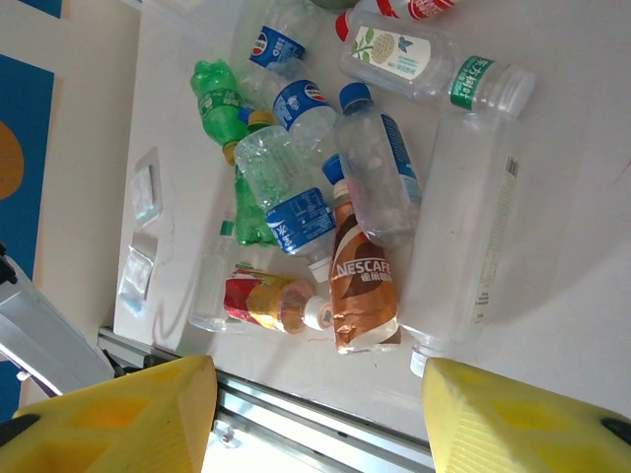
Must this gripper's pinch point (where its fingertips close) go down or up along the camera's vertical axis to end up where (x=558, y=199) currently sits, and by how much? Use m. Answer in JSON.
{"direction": "up", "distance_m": 0.061}

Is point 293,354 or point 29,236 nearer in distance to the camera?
point 293,354

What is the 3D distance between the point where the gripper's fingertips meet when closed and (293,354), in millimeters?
366

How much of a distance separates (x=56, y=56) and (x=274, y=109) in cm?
58.7

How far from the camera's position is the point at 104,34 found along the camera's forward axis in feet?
2.632

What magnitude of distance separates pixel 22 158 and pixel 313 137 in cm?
60.8

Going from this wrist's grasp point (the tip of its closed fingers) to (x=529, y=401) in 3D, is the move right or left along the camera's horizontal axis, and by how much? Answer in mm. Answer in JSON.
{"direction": "right", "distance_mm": 39}

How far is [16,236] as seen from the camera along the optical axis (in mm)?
687

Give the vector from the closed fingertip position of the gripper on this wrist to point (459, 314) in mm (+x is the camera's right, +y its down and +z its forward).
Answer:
(103, 22, 181)

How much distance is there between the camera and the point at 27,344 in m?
0.389

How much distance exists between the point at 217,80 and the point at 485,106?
1.169ft

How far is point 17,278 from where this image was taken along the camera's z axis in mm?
365

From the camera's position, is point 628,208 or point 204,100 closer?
point 628,208

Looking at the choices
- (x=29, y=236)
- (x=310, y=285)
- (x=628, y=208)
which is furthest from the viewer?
(x=29, y=236)

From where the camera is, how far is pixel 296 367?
44.0 cm

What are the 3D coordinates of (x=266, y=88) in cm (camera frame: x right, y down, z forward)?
(-5.4, -17.1, 44.5)

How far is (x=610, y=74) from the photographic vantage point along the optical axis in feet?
0.891

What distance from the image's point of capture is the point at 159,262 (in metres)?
0.663

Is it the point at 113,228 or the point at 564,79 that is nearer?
the point at 564,79

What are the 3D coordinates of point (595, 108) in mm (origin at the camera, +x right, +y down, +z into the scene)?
(202, -92, 276)

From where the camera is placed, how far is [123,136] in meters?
0.831

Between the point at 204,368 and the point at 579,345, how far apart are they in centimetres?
28.4

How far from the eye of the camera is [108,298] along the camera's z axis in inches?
31.85

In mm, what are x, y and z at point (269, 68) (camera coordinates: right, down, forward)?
(-51, -194, 445)

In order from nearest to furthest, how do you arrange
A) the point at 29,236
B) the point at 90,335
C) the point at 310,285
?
the point at 310,285
the point at 29,236
the point at 90,335

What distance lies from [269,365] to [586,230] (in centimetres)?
35.3

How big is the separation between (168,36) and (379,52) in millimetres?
553
